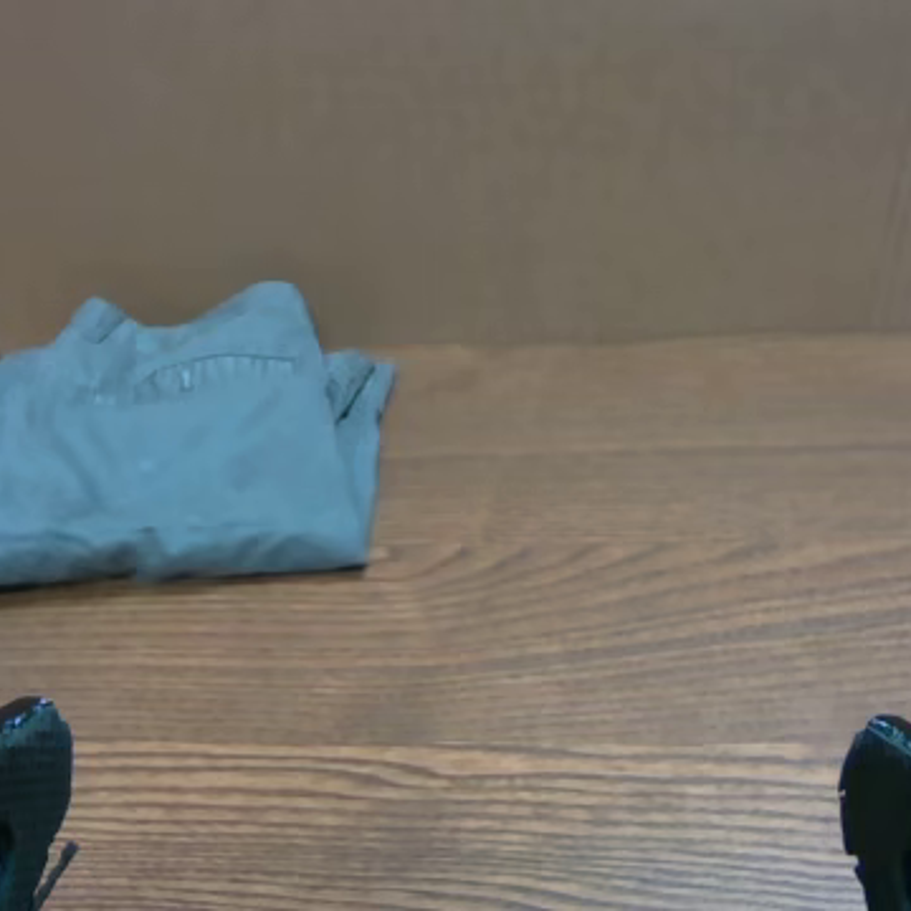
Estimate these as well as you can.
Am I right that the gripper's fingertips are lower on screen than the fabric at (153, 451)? Yes.
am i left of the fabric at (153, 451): No.
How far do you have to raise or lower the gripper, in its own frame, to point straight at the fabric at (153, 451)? Down: 11.8 centimetres.
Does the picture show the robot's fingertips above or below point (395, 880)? Above.
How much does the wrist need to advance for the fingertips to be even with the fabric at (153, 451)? 32.5 centimetres.
